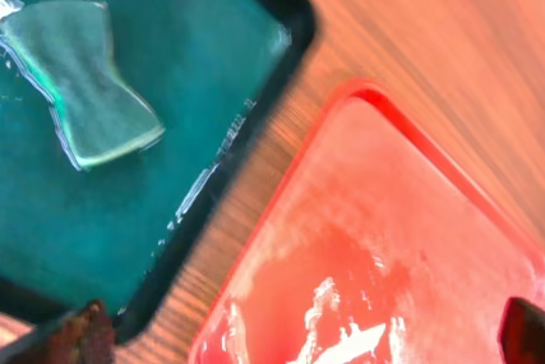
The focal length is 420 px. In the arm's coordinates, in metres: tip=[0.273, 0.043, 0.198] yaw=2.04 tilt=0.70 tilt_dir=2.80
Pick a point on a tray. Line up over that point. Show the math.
Tray: pixel (32, 235)
Where the gripper would land: (140, 224)
Offset right in the picture: about -0.061 m
Offset up in the picture: about -0.004 m
Picture right, in the arm's axes = (cos(yaw), sin(yaw)) = (cos(2.04), sin(2.04)) = (-0.452, 0.892)
Picture up, in the arm's axes = (-sin(yaw), cos(yaw)) = (-0.892, -0.452)
Move = offset right * picture right + offset up * picture up = -0.061 * (-0.452, 0.892) + (-0.004) * (-0.892, -0.452) = (0.031, -0.053) m
New position = tip + move = (0.273, 0.043) + (0.031, -0.053) = (0.304, -0.010) m
Distance to move = sqrt(0.031^2 + (-0.053)^2) = 0.061 m
Lined up before the move (within 0.02 m)? 0.061 >= 0.02, so no
